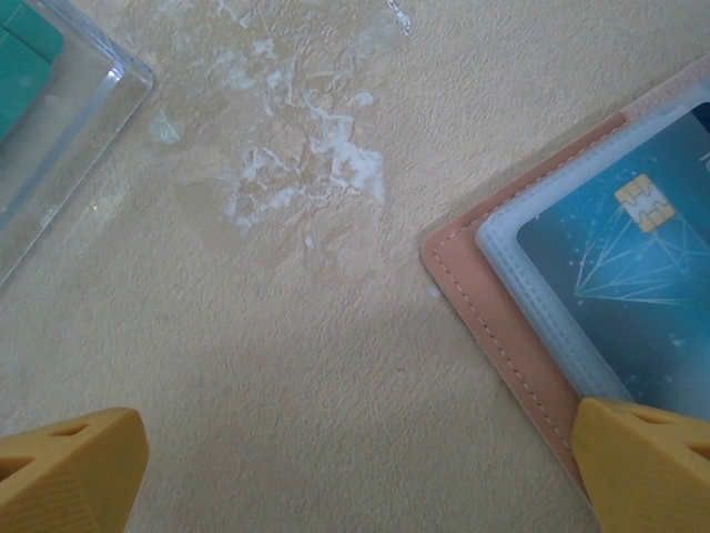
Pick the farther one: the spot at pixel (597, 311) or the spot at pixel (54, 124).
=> The spot at pixel (54, 124).
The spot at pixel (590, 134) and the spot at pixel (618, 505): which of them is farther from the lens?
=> The spot at pixel (590, 134).
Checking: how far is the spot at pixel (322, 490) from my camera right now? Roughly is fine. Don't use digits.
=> Four inches.
